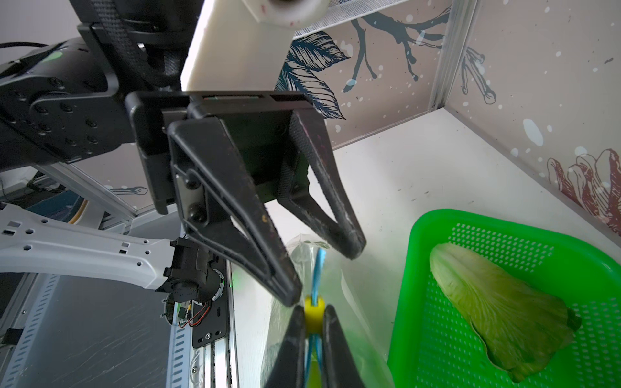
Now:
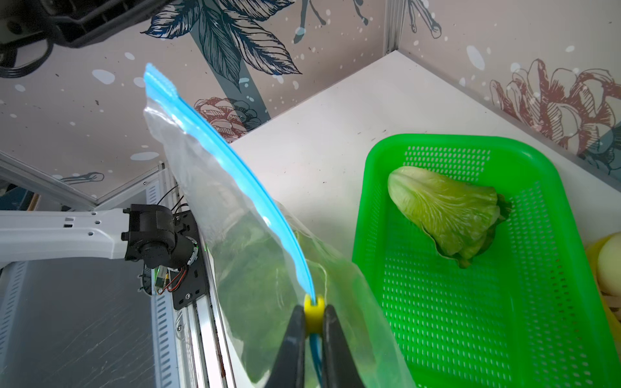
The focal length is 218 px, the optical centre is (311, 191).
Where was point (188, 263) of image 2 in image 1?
[213, 299]
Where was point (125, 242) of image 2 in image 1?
[165, 278]
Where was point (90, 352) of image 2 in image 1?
[105, 373]
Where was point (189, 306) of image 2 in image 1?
[207, 346]
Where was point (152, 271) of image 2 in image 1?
[178, 302]
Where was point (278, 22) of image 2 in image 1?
[332, 73]
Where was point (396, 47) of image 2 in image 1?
[443, 103]
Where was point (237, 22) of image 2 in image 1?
[294, 71]
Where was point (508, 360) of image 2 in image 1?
out of view
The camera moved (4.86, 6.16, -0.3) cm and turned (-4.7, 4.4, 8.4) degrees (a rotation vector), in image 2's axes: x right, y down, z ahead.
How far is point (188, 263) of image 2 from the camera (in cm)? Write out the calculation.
Match in image 1: (213, 299)
Lens distortion: small, but non-square pixels can throw off triangulation
Depth: about 45.9 cm
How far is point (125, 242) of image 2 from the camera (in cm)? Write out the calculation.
Match in image 1: (165, 278)
Lens distortion: small, but non-square pixels can throw off triangulation
Depth: about 34.1 cm
